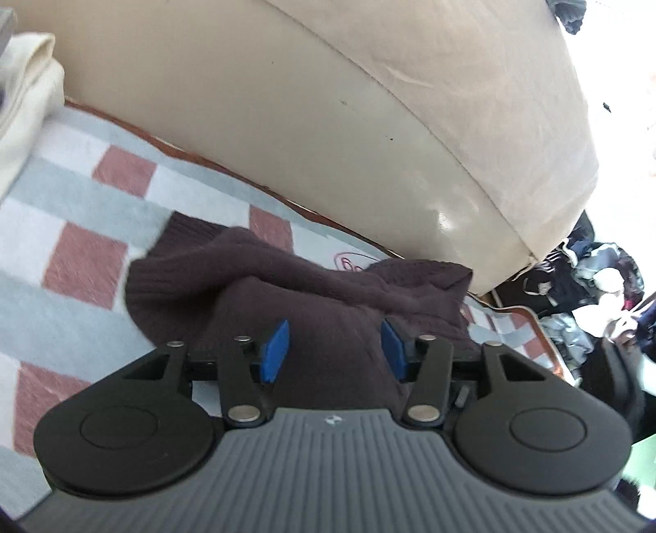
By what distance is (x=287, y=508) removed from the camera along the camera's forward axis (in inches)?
1.55

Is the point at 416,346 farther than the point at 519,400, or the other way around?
the point at 416,346

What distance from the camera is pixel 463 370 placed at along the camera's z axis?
0.297ft

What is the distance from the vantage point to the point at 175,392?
0.218 ft

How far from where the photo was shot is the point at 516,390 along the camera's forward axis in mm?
64

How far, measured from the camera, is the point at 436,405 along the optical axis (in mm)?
65

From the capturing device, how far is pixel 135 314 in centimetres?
23.4

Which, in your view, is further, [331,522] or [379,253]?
[379,253]

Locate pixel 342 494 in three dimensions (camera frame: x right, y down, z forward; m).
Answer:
(0.002, 0.038, 0.043)

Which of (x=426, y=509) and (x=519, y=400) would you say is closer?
(x=426, y=509)

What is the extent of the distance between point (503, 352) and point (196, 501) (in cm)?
9.8

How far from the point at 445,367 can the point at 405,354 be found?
25 mm

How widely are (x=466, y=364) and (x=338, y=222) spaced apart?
0.443 metres

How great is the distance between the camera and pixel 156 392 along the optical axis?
0.065m

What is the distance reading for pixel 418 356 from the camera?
0.104 metres

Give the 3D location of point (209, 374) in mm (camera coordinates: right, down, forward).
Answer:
(-40, 34, 92)

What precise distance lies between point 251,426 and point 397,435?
3.2 cm
